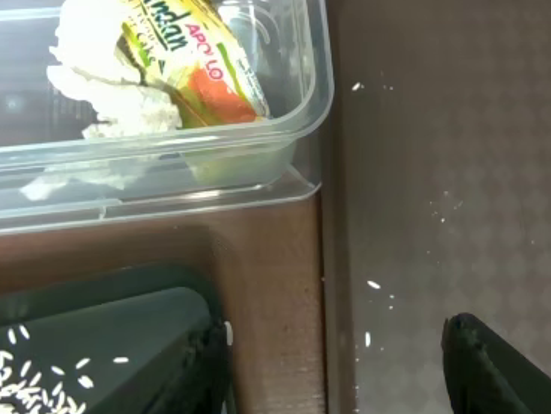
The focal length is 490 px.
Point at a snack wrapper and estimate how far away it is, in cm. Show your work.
Pixel: (190, 57)
Endpoints: (139, 64), (217, 14)
Apparent size = sqrt((217 - 139)**2 + (64 - 14)**2) = 93 px
True size ~ 5.0 cm
Depth = focal length * true size / apparent size = 490 * 5.0 / 93 = 26.3 cm
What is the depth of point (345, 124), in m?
0.28
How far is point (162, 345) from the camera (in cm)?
23.8
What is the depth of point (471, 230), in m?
0.27
